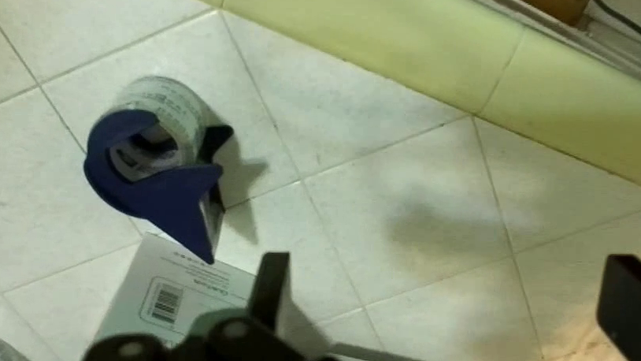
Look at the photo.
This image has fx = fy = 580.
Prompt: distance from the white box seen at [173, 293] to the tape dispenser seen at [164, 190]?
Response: about 74 mm

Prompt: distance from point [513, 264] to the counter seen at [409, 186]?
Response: about 97 mm

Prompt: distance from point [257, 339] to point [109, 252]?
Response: about 289 mm

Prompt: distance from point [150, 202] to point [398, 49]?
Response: about 154 mm

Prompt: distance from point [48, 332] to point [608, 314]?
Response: about 370 mm

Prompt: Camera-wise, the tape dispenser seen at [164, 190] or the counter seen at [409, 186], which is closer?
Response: the tape dispenser

